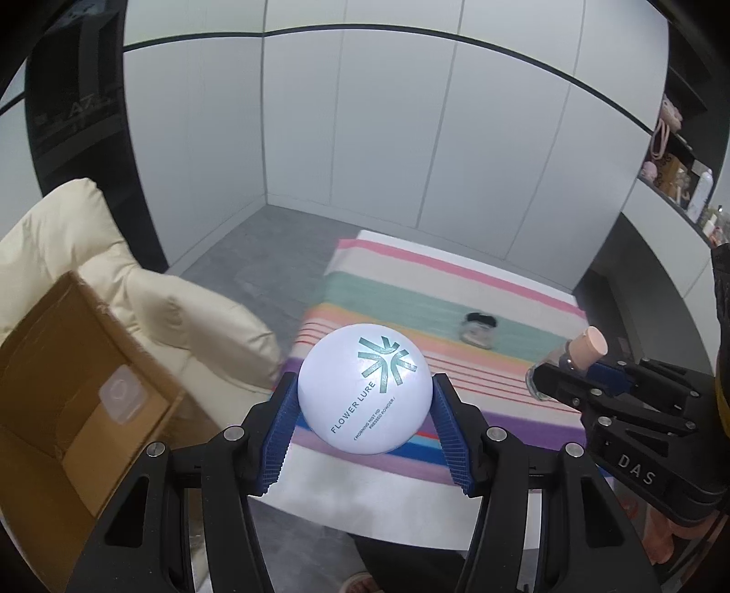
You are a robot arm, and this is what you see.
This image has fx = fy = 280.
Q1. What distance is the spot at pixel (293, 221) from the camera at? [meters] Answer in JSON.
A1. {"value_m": 1.424}

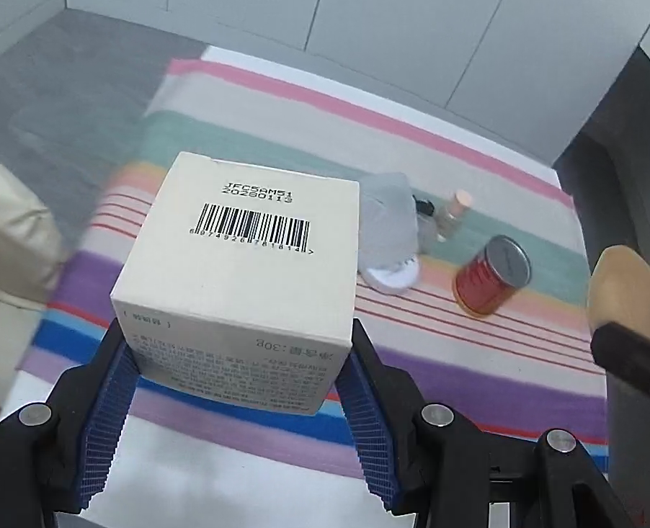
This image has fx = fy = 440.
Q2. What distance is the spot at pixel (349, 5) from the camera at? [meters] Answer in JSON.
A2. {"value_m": 1.078}

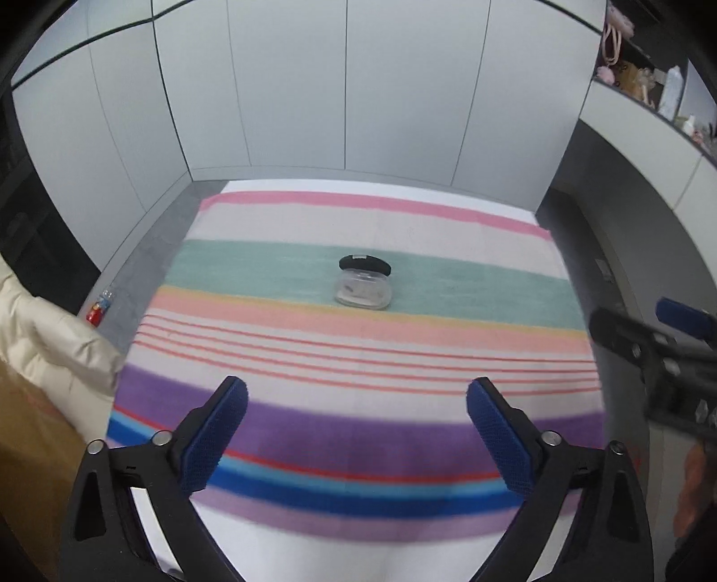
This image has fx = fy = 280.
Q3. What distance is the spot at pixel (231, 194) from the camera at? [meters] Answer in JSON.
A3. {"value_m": 0.392}

